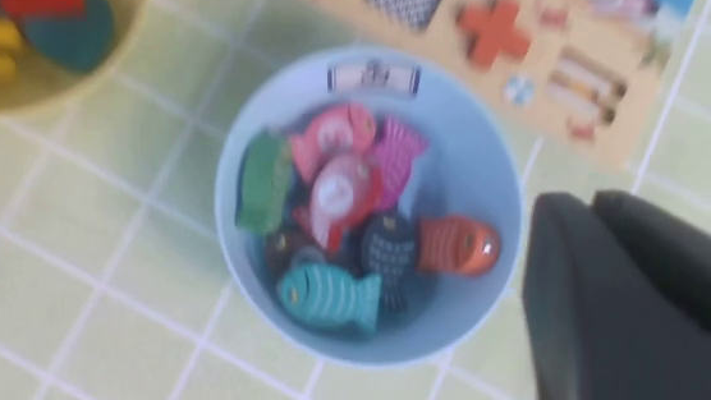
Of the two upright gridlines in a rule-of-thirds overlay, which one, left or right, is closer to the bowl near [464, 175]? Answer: right
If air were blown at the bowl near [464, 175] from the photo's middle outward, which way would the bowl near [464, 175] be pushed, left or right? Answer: right
